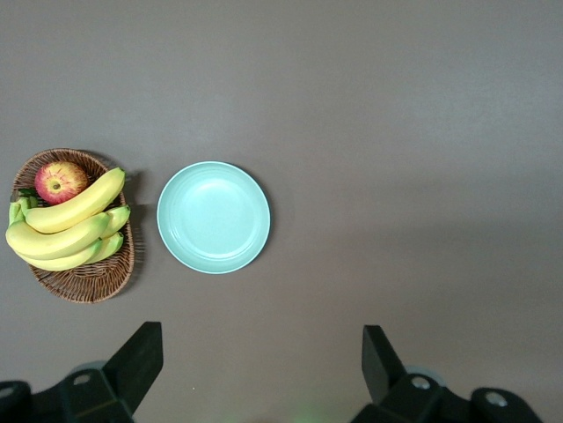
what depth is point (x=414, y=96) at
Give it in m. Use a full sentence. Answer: The camera sees point (x=414, y=96) at a depth of 0.566 m.
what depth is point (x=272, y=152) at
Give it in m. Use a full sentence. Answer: The camera sees point (x=272, y=152) at a depth of 0.592 m.
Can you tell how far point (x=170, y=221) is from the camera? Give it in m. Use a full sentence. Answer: The depth of point (x=170, y=221) is 0.609 m.
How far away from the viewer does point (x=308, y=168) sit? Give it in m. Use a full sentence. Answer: Looking through the camera, point (x=308, y=168) is about 0.595 m away.
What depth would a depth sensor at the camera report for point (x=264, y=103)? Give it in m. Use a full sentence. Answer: The distance from the camera to point (x=264, y=103) is 0.577 m.
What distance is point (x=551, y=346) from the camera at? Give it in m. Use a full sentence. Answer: Relative to the camera, point (x=551, y=346) sits at a depth of 0.639 m.
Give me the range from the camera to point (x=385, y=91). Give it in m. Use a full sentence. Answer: Seen from the camera, point (x=385, y=91) lies at a depth of 0.566 m.
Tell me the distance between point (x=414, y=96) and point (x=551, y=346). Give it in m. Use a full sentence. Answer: Point (x=414, y=96) and point (x=551, y=346) are 0.535 m apart.
